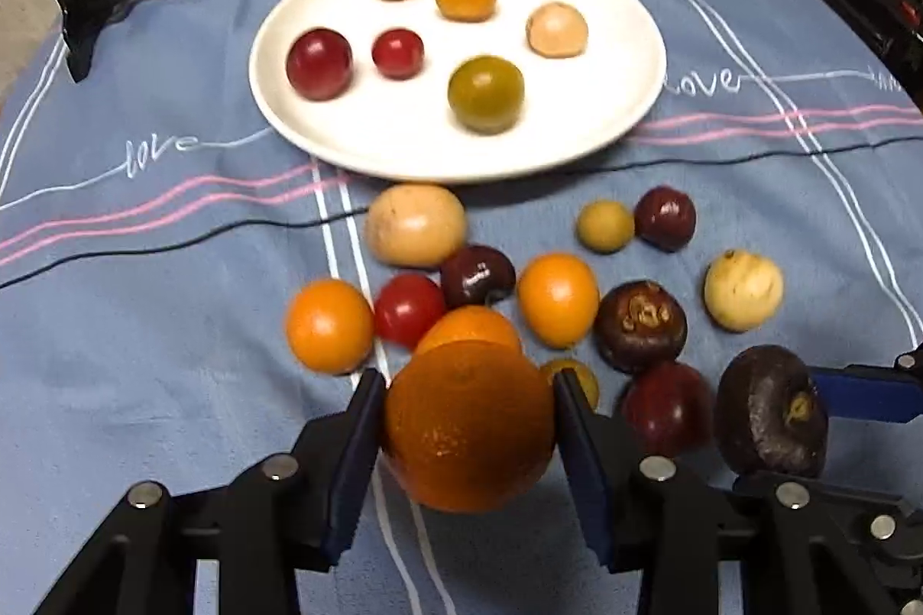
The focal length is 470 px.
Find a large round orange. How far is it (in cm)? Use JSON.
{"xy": [468, 424], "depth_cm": 9.8}
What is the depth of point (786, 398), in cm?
11.0
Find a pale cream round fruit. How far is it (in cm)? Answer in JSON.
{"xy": [743, 289], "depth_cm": 18.0}
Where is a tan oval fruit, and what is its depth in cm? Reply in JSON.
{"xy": [415, 225], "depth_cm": 19.7}
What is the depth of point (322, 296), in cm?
17.9
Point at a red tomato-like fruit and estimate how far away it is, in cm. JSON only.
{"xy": [406, 309], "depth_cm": 18.2}
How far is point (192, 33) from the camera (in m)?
0.311
